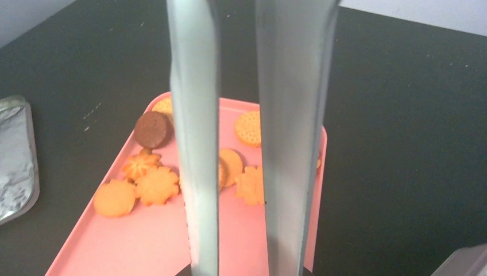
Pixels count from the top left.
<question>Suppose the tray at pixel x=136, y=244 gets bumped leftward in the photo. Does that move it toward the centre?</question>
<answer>no</answer>
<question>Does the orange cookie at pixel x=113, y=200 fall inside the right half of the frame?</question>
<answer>no</answer>
